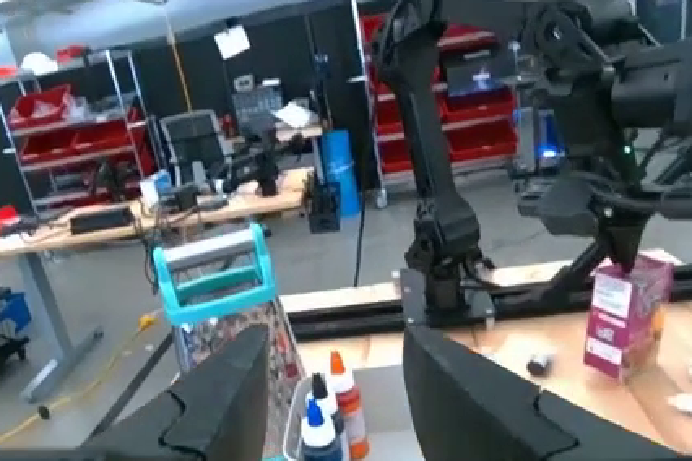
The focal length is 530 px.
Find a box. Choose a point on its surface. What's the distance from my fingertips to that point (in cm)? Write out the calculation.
Where the fingertips would meet: pixel (340, 353), depth ~ 11.0 cm
Box: pixel (629, 296), depth ~ 53.8 cm
Ahead = object depth - fingertip depth = 53.8 - 11.0 = 42.8 cm
Right of the fingertips ~ 33.8 cm
Down from the fingertips ~ 1.7 cm
Distance = sqrt(ahead**2 + right**2 + down**2) = sqrt(42.8**2 + 33.8**2 + 1.7**2) = 54.6 cm
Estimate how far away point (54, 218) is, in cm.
255.4
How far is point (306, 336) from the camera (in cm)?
80.5
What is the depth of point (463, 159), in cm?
444.8
